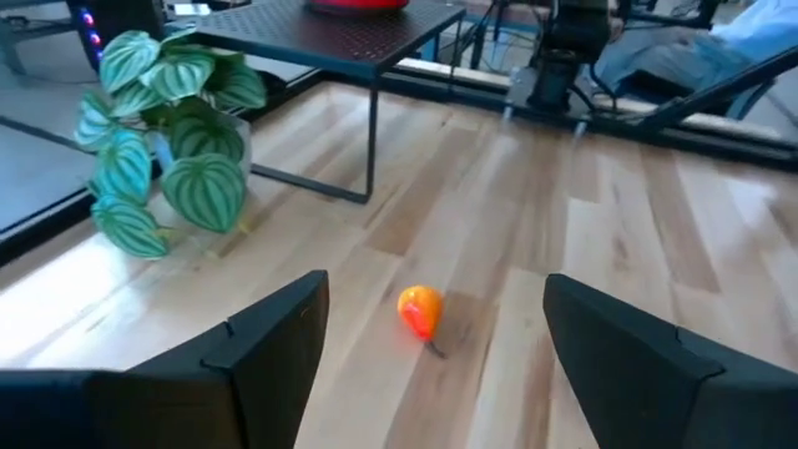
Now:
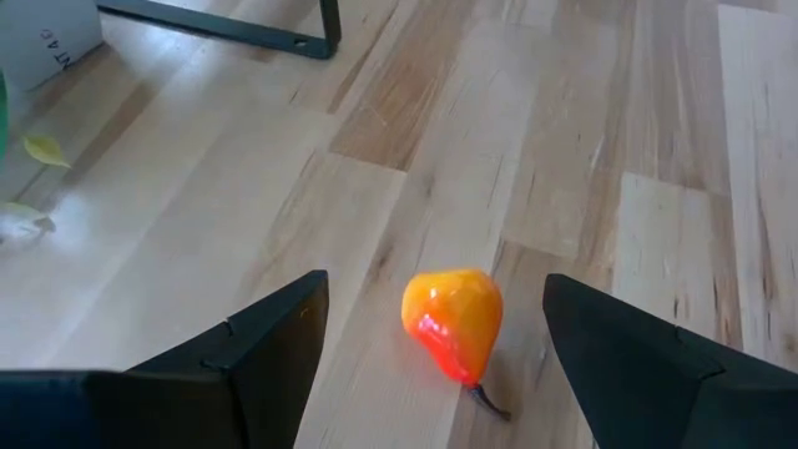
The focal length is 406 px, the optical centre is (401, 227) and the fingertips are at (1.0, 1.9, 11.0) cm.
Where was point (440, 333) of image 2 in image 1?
[414, 311]
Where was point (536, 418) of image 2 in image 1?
[457, 358]
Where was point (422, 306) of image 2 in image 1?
[406, 300]
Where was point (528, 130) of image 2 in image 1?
[464, 245]
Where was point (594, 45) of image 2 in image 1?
[503, 209]
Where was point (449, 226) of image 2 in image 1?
[422, 281]
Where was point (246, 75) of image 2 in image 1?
[320, 208]
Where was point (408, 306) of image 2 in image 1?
[400, 302]
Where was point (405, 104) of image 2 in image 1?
[404, 227]
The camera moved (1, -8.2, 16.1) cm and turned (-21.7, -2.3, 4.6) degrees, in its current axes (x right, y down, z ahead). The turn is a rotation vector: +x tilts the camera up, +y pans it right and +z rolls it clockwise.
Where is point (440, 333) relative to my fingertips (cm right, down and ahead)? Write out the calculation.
Match in image 1: (414, 311)
Lens distortion: small
Without the rotation = (414, 311) rotated by (21.7, 2.3, -4.6) degrees = (431, 154)
Disparity in y = 154 - 333 = -179 px
Pixels from centre = 154 - 227 = -73 px
Depth = (focal length × move down - pixels from centre × move ahead) / disparity = (406 × (-8.2) - (-73) × 16.1) / (-179) = (-3329.2 - (-1175.3)) / (-179) = -2153.9 / (-179) = 12.0 cm
Right of the camera = (x - centre x) × depth / focal length = (440 - 401) × 12.0 / 406 = 1.2 cm
Down from the camera = (y - centre y) × depth / focal length = (333 - 227) × 12.0 / 406 = 3.1 cm
From the fingertips = (right, down, depth) - fingertips = (1.2, 3.1, 12.0) - (1.0, 1.9, 11.0) = (0.2, 1.2, 1.0) cm
Between the fingers? maybe
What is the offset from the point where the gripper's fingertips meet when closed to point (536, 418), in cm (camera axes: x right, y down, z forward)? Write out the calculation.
Match in image 1: (457, 358)
Lens distortion: small
Without the rotation = (457, 358) rotated by (21.7, 2.3, -4.6) degrees = (475, 195)
Disparity in y = 195 - 418 = -223 px
Pixels from centre = 195 - 227 = -32 px
Depth = (focal length × move down - pixels from centre × move ahead) / disparity = (406 × (-8.2) - (-32) × 16.1) / (-223) = (-3329.2 - (-515.2)) / (-223) = -2814 / (-223) = 12.6 cm
Right of the camera = (x - centre x) × depth / focal length = (536 - 401) × 12.6 / 406 = 4.2 cm
Down from the camera = (y - centre y) × depth / focal length = (418 - 227) × 12.6 / 406 = 5.9 cm
From the fingertips = (right, down, depth) - fingertips = (4.2, 5.9, 12.6) - (1.0, 1.9, 11.0) = (3.2, 4.0, 1.6) cm
Between the fingers? no
